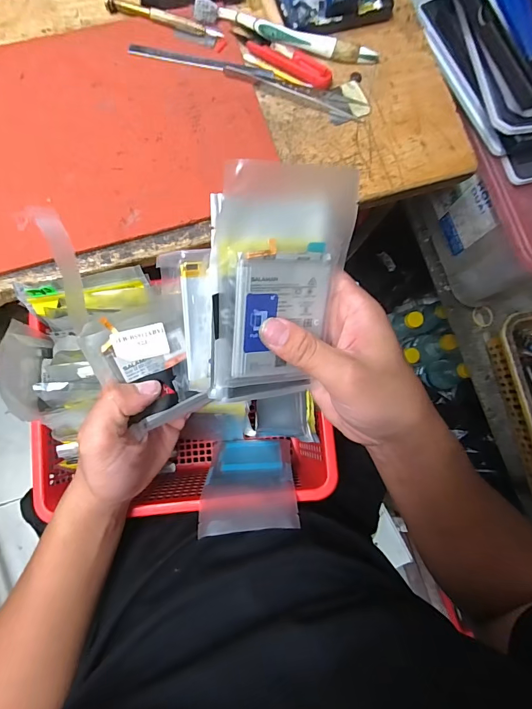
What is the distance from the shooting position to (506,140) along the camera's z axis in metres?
0.371

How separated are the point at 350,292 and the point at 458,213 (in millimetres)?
301

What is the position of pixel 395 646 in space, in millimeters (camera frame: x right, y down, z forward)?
(81, 185, 244)

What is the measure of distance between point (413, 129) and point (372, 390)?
10.70 inches

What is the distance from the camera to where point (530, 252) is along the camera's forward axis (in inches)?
15.24

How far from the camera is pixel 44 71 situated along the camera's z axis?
33.5cm

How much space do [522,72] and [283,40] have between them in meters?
0.199

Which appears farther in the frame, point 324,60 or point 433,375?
point 433,375

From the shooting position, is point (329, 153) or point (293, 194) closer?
point (293, 194)

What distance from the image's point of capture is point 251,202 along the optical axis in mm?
217

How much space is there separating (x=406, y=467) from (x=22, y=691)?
12.42 inches

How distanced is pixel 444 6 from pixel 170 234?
0.347 metres

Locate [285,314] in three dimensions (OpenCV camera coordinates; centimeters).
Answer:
(1.2, -2.6, 25.4)

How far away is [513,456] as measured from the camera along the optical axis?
50.3 cm

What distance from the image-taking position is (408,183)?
36.0cm

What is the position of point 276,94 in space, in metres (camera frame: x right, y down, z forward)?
(0.009, -0.232, 0.359)

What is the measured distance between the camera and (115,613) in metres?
0.287

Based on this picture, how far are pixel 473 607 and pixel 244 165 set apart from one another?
39.6 cm

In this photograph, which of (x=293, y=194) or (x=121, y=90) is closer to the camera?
(x=293, y=194)

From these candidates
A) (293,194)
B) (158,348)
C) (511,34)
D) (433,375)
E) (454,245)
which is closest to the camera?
(293,194)

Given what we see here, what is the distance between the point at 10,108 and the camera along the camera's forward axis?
1.071ft

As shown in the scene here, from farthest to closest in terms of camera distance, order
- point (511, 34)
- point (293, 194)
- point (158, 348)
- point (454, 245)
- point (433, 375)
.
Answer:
point (433, 375)
point (454, 245)
point (511, 34)
point (158, 348)
point (293, 194)

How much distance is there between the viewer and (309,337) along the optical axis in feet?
0.812
